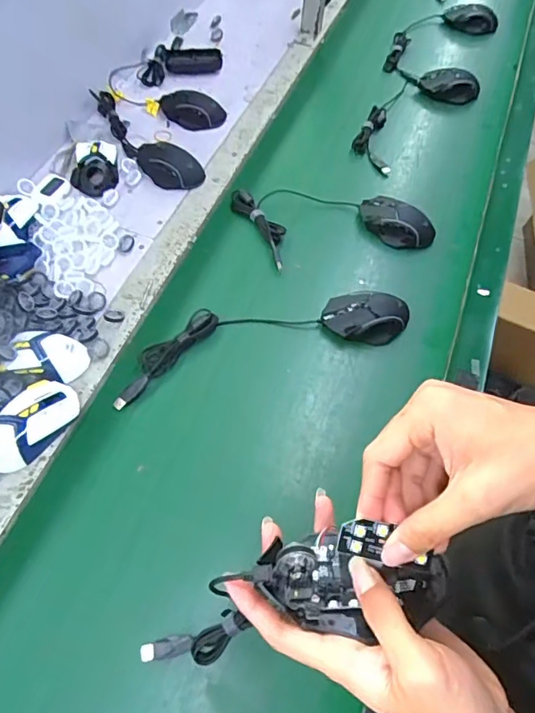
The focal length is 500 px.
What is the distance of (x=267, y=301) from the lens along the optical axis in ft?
2.248

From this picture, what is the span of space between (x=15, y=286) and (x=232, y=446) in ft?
1.146

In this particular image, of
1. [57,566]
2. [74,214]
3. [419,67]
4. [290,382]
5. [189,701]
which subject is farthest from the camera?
[419,67]

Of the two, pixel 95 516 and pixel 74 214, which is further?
pixel 74 214

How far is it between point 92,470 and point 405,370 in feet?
1.318

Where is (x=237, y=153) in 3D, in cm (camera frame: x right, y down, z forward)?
(-5.0, -34.1, 83.3)

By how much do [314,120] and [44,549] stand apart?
0.771 metres

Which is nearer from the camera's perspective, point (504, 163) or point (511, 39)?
point (504, 163)

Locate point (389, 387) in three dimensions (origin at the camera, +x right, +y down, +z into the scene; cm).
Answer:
(15.4, 3.9, 62.7)

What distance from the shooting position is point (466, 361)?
653 mm

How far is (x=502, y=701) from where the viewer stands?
0.274 m

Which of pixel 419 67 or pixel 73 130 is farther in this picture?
pixel 419 67

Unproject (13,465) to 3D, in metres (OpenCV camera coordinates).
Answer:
(-0.282, 0.121, 0.552)

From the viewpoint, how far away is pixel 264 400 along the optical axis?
613 mm

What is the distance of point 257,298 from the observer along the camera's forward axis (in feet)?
2.270

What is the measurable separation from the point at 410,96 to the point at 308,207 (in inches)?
14.38

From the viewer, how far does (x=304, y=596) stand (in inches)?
11.33

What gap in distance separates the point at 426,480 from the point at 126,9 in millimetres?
1406

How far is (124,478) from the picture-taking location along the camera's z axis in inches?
22.20

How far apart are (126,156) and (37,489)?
1.747 ft

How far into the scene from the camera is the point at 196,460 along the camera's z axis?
0.582 m

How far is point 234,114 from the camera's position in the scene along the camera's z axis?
2.851 feet

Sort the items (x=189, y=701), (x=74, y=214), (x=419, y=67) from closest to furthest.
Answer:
(x=189, y=701)
(x=74, y=214)
(x=419, y=67)
